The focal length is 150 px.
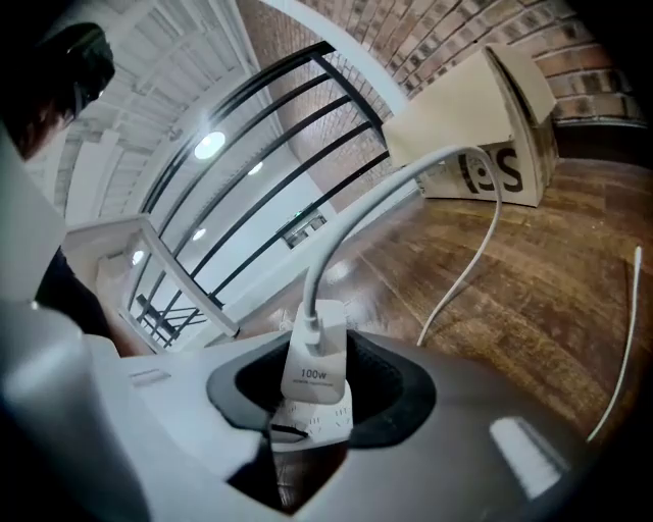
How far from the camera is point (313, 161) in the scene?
631mm

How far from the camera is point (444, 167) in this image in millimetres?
310

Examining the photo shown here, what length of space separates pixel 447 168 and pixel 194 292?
100.8cm

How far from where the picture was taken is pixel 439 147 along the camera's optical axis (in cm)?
24.3

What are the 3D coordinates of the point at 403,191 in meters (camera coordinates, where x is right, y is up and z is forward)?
(0.344, 0.297, 0.619)

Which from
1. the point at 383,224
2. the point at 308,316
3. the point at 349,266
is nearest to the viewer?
the point at 308,316

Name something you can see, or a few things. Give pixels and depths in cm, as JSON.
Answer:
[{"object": "charger", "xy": [314, 370], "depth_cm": 8.3}]

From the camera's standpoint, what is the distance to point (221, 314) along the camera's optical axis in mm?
615

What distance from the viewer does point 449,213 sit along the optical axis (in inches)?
12.94

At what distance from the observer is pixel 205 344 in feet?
2.64

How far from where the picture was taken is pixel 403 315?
0.746 ft

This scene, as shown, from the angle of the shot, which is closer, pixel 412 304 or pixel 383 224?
pixel 412 304

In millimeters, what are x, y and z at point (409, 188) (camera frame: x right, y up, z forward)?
(374, 313, 614)

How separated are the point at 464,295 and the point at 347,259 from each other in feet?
1.22

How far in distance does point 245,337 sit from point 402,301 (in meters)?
0.60

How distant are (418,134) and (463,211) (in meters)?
0.21

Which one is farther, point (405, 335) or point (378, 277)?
point (378, 277)

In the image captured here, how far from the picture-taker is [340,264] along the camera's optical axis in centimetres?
52.9
